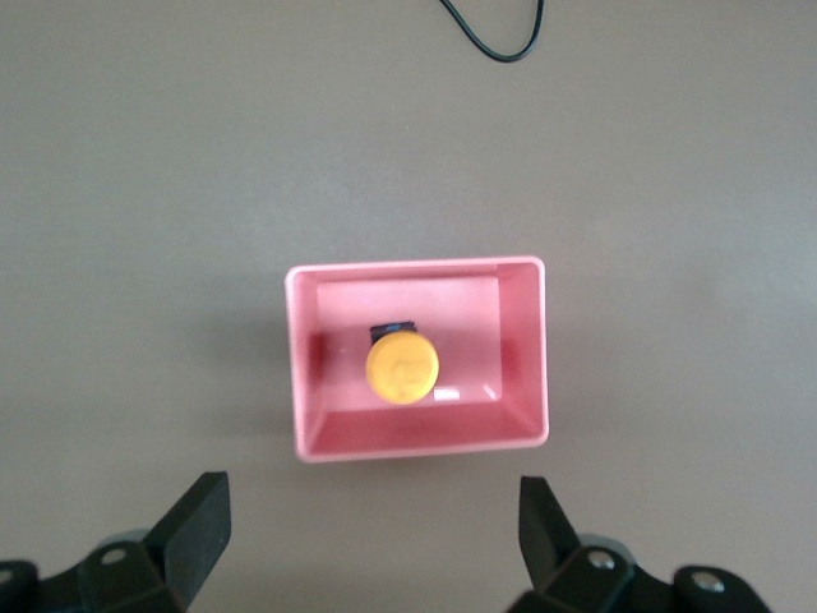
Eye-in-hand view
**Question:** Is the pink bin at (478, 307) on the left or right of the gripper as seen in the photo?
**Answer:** right

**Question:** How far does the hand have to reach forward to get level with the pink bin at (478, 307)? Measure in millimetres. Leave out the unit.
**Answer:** 188

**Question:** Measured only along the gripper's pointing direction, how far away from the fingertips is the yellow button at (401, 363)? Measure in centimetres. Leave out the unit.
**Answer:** 10.2

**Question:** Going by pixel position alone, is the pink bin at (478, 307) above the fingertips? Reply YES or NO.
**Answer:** YES.

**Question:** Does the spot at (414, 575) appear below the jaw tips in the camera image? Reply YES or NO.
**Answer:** YES.

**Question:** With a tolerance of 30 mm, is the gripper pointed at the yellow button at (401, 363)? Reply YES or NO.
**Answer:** YES.

